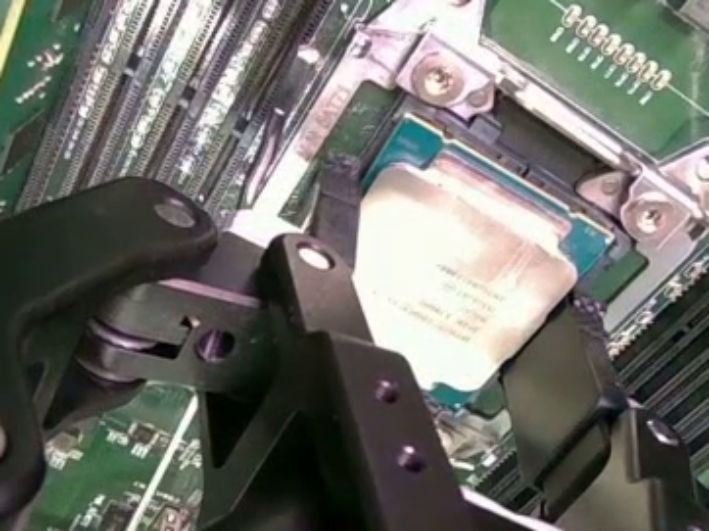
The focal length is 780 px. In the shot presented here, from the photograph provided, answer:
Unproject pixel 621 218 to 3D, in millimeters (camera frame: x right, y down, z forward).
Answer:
(49, -8, 140)

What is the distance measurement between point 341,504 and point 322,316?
3.0cm

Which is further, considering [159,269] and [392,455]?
[159,269]

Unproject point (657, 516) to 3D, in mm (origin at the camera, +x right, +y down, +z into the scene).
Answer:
(36, 30, 89)

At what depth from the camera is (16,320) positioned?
0.075 m

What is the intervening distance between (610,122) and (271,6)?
6.1 cm

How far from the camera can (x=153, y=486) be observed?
0.200 m

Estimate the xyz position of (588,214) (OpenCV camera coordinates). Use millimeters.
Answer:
(43, -9, 142)

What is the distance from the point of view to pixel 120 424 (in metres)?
0.189

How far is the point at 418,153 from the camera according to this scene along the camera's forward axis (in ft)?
0.449

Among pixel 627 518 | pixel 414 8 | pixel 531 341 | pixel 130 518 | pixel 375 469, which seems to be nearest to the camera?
pixel 375 469

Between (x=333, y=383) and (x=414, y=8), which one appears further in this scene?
(x=414, y=8)

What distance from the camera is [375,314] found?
0.497 feet

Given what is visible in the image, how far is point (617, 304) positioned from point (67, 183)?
0.110m

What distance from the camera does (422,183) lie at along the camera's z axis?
136 millimetres

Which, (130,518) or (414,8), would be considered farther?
(130,518)

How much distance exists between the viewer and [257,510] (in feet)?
0.236

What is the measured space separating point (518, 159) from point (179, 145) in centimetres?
6.1

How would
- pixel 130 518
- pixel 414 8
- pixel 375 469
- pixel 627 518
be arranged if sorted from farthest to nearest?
1. pixel 130 518
2. pixel 414 8
3. pixel 627 518
4. pixel 375 469

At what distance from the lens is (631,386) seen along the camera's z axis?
16.7cm

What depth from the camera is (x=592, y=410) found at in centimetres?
12.3

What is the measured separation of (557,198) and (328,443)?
8.0cm

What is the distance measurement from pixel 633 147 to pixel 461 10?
0.040 m
